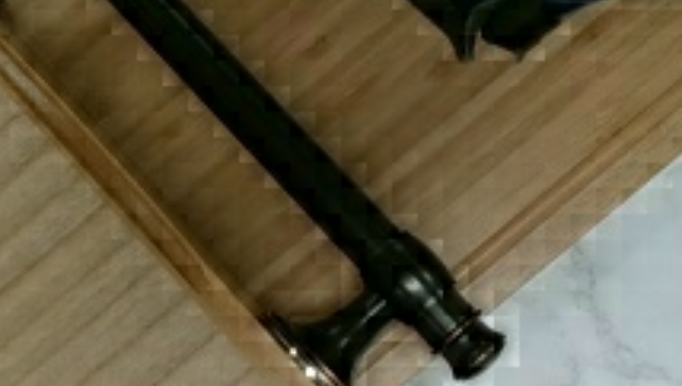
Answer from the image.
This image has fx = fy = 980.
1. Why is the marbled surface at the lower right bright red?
It is not red; it is pale grey-white.
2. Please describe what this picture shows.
The picture shows a dark bar-shaped handle lying across a brown wooden board, with a lighter wooden surface on the left and a pale marbled surface at the lower right.
3. What's the camera depth reading for the darker cutting board seen at x=492, y=157? (in centimetres)
43.3 centimeters, roughly.
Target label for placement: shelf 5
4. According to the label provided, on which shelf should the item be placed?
The item should be placed on shelf 5.
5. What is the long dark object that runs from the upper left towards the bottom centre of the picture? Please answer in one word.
Handle
6. Estimate depth: the marble counter seen at x=635, y=384. (in centimetres)
I'd estimate 42.5 centimeters.
